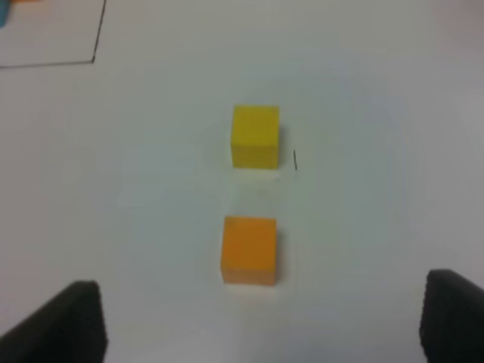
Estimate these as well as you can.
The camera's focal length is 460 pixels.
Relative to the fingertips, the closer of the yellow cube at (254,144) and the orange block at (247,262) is the orange block.
